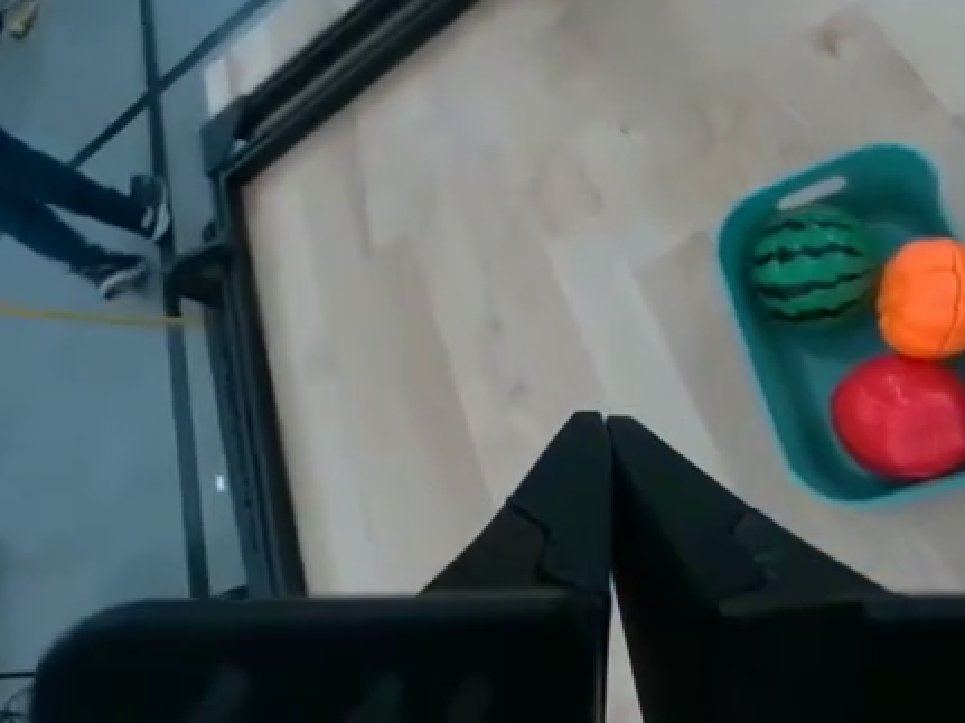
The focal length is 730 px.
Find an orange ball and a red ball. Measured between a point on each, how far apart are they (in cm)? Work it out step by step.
Orange ball: pixel (934, 289), depth ≈ 29.8 cm
Red ball: pixel (905, 419), depth ≈ 29.7 cm
Gap in the image plane ≈ 5.5 cm
Depth gap = 29.8 - 29.7 = 0.1 cm
Distance = √(gap in the image plane² + depth gap²) = √(5.5² + 0.1²) = 5.5 cm
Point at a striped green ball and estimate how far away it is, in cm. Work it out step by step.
Position in the image: (816, 254)
Opposite edges: (751, 265), (878, 265)
Size in pixels = 878 - 751 = 127 px
Actual size ≈ 5.6 cm
Depth = focal length · actual size / size in pixels = 730 · 5.6 / 127 = 32.2 cm
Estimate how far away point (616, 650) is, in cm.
38.1
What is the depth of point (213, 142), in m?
0.674
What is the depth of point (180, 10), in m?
2.704
